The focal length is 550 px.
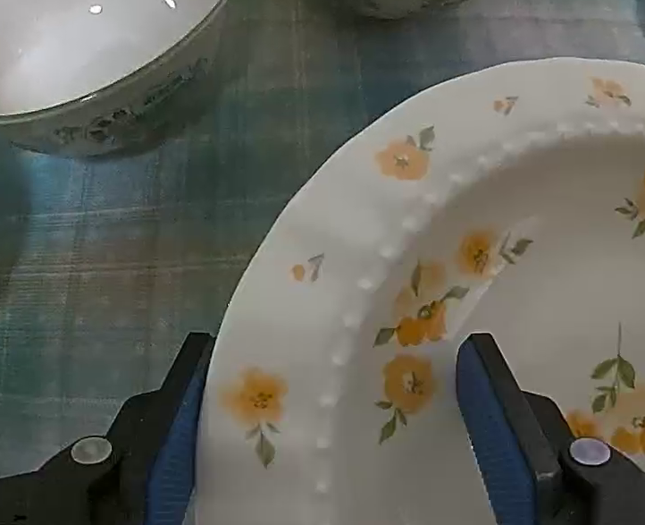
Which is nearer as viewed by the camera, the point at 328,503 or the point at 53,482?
the point at 53,482

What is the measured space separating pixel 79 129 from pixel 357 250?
0.318 feet

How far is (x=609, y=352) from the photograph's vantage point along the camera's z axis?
0.427 feet

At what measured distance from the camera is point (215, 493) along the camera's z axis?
0.311ft

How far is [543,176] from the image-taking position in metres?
0.129

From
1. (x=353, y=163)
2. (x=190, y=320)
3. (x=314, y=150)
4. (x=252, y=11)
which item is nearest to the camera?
(x=353, y=163)

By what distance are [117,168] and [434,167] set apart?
14.0 cm

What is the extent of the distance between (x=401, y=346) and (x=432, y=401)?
16mm

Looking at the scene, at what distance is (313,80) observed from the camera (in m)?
0.223

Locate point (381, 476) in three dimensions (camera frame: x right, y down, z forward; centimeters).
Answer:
(1.2, 4.5, 10.9)

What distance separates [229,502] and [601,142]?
0.121 meters

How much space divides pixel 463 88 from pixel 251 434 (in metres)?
0.095

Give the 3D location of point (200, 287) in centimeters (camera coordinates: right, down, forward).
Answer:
(-4.3, 0.9, 19.0)

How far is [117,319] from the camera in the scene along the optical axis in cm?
18.6

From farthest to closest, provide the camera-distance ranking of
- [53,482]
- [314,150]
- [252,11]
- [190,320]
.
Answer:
[252,11] → [314,150] → [190,320] → [53,482]

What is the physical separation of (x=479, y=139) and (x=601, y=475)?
83 mm

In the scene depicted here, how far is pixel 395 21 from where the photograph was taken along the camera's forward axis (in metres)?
0.236

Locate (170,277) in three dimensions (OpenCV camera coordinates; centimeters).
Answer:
(-5.4, 0.6, 19.1)

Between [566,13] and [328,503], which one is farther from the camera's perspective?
[566,13]

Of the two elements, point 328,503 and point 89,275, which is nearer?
point 328,503

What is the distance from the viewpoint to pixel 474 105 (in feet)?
0.420

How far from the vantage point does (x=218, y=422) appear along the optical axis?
10.0 centimetres

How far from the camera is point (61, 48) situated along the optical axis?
7.81 inches
